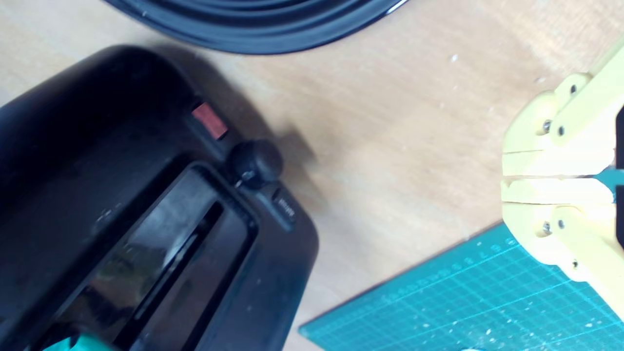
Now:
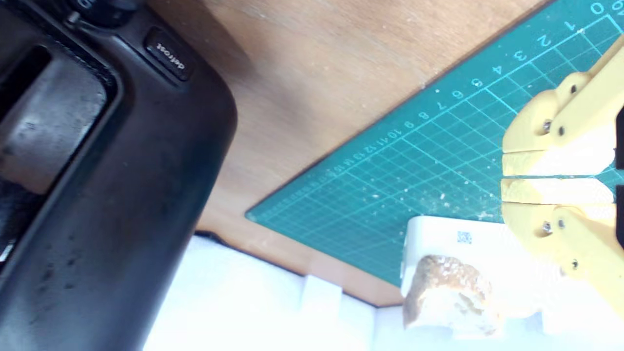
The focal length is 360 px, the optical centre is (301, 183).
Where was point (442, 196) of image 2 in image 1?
[488, 331]
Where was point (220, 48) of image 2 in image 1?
[310, 196]
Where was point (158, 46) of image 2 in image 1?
[280, 199]
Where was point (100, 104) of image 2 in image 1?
[243, 239]
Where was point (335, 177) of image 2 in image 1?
[389, 303]
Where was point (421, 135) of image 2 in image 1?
[468, 276]
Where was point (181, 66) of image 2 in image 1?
[292, 213]
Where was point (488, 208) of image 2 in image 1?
[530, 346]
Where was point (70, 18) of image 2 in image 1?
[236, 184]
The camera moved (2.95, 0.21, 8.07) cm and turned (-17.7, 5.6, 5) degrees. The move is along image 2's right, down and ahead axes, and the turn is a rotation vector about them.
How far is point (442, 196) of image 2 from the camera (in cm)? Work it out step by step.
Same point in image 1: (488, 331)
Lens distortion: small
With the camera's turn undone = (488, 331) rotated by (17.7, -5.6, -5) degrees = (441, 196)
Parallax in x = 441 - 442 = -1 px, too small to triangulate
Depth by eye ≈ 34.6 cm
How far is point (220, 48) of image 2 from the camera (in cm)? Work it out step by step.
Same point in image 1: (310, 196)
Lens distortion: small
With the camera's turn undone = (310, 196) rotated by (17.7, -5.6, -5) degrees = (270, 83)
Parallax in x = 270 - 220 = 50 px
Pixels from centre = 270 - 301 = -31 px
Depth = (focal length · move right - pixels from centre · move ahead) / parallax = (360 · 2.95 - (-31) · 8.07) / 50 = (1062 - (-250.17)) / 50 = 1312.17 / 50 = 26.2 cm
